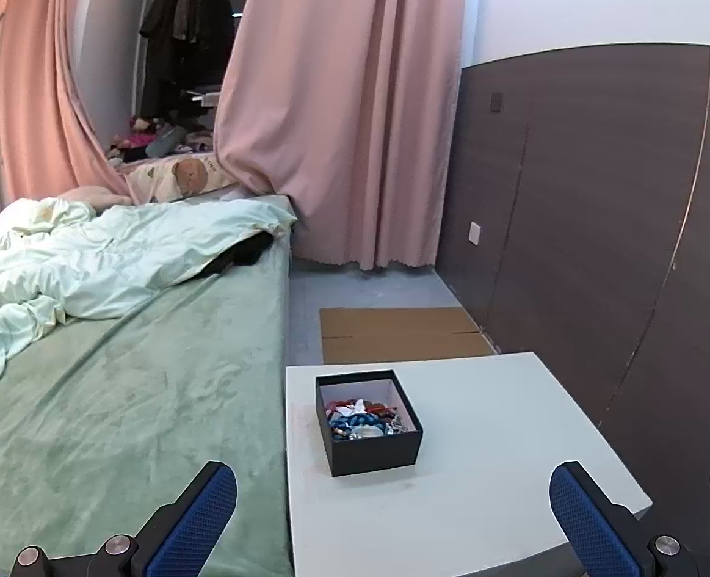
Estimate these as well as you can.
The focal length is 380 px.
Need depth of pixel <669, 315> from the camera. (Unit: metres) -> Looks like 0.609 m.
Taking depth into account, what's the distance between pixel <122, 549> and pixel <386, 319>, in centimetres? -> approx 157.2 cm
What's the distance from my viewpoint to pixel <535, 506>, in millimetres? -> That's 333 mm.
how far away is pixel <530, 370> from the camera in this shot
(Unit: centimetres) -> About 57.5 cm.
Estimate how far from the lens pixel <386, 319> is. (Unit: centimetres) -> It's about 161.6 cm away.
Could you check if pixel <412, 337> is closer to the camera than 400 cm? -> yes
